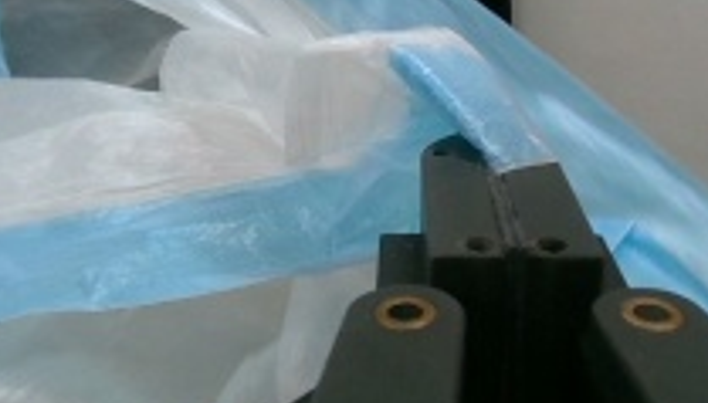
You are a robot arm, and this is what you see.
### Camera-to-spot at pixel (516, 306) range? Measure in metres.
0.081 m.

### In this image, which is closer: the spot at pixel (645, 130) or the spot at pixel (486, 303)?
The spot at pixel (486, 303).

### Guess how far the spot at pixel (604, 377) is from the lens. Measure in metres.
0.069 m.

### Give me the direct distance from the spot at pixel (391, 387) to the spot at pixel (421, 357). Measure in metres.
0.005 m.

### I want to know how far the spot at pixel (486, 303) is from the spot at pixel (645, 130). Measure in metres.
1.913 m.

